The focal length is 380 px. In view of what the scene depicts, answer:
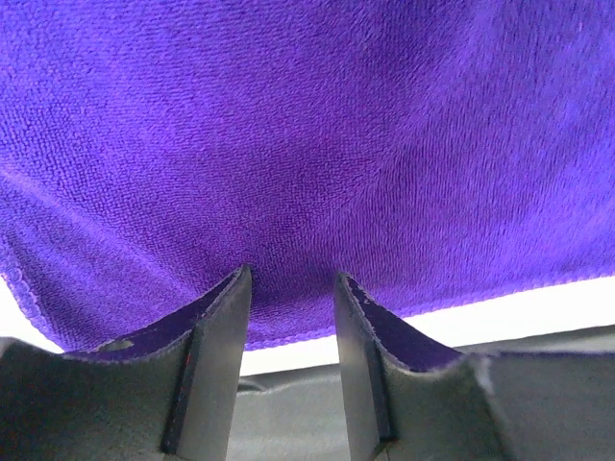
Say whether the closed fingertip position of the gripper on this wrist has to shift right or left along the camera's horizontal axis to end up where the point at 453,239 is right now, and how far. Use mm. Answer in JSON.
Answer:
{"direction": "right", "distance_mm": 68}

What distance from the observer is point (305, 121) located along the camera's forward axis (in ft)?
0.394

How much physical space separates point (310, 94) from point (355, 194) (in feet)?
0.131

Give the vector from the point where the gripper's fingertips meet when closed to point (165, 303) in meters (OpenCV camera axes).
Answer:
(-0.052, 0.012, 0.006)

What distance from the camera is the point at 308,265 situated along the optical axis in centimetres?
15.4

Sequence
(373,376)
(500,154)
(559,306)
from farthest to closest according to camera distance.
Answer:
(559,306) → (500,154) → (373,376)

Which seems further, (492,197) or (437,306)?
(437,306)

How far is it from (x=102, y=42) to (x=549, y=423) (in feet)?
0.393

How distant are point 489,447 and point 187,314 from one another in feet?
0.259

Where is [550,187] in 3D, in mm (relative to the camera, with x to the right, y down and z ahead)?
(96, -18, 147)

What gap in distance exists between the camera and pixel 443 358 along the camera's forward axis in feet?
0.127

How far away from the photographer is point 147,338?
7.9cm

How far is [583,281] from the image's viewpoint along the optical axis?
18.8 centimetres

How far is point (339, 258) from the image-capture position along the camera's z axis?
0.154 metres

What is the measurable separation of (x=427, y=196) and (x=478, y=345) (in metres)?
0.108

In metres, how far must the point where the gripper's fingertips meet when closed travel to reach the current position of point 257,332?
0.038

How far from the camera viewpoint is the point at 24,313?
5.68 inches

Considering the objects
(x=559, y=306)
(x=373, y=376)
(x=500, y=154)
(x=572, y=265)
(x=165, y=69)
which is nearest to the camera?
(x=373, y=376)

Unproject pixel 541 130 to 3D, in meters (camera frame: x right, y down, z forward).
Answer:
(0.084, -0.037, 0.133)

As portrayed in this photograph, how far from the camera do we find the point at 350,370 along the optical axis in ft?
0.320

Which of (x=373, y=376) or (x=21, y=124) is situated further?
(x=21, y=124)

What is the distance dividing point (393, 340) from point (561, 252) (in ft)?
0.438

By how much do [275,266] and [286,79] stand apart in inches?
2.86

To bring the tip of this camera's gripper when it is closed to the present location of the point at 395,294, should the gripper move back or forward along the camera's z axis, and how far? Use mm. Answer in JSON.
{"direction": "forward", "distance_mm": 21}

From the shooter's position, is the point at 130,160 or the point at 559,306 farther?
the point at 559,306

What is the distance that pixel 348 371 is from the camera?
10.2cm

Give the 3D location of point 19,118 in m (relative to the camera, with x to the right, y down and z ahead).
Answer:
(-0.081, -0.032, 0.105)
